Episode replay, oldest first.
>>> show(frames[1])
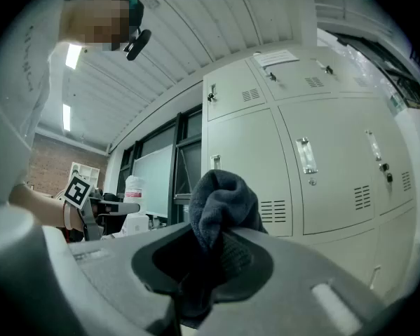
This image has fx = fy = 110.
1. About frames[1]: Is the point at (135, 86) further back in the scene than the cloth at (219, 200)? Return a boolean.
true
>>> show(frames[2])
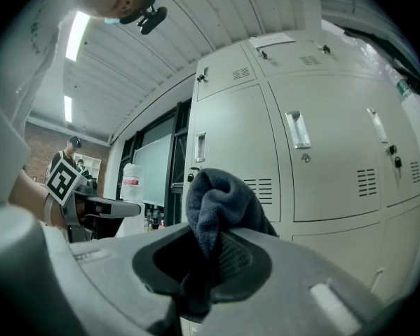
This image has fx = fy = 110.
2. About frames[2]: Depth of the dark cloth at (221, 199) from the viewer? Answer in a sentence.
I'd estimate 9 centimetres.
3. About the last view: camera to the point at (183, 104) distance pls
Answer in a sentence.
I'd estimate 178 centimetres.
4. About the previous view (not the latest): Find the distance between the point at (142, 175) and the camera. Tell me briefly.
Approximately 212 centimetres.
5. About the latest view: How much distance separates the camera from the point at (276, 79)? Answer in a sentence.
The camera is 26 centimetres from the point at (276, 79).
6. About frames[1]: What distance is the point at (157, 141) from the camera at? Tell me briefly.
Looks like 223 centimetres.
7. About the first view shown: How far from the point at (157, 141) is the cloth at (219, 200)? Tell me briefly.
roughly 255 centimetres
